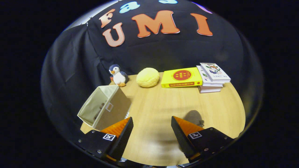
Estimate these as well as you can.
The yellow book at pixel <182, 77> is at a depth of 49 cm.
In this photo, of the open-topped box at pixel <104, 106> and the spot at <97, 50>, the more distant one is the spot at <97, 50>.
The real-world distance between the yellow book at pixel <182, 77> and the open-topped box at pixel <104, 106> is approximately 49 cm.
Of the spot at <210, 90> and the spot at <98, 62>, the camera is closer to the spot at <210, 90>.
Between the spot at <167, 132> and the spot at <170, 31>, the one more in the foreground is the spot at <167, 132>.
